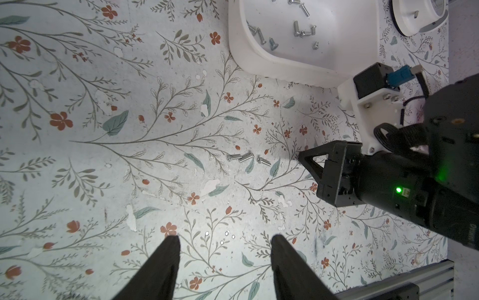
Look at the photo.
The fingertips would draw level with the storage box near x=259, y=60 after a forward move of 164 millimeters.
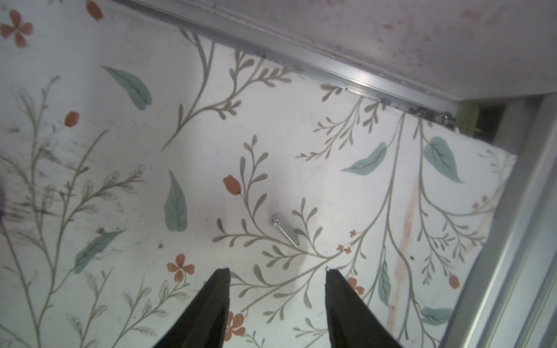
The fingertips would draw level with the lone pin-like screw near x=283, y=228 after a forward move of 25 millimeters.
